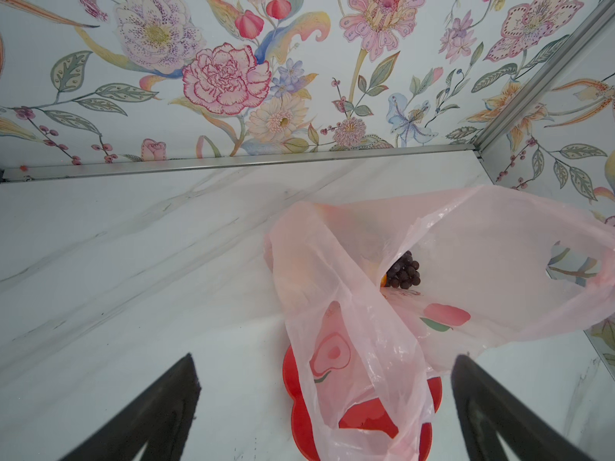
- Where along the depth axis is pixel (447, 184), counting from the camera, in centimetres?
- Approx. 67.6 centimetres
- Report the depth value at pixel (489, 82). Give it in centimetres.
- Approx. 61.1 centimetres
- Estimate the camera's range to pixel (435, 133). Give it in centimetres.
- Approx. 73.4 centimetres
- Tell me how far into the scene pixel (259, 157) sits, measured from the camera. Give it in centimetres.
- Approx. 62.9 centimetres
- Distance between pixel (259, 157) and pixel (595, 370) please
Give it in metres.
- Approx. 0.859 metres
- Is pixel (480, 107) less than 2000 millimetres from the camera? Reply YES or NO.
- YES
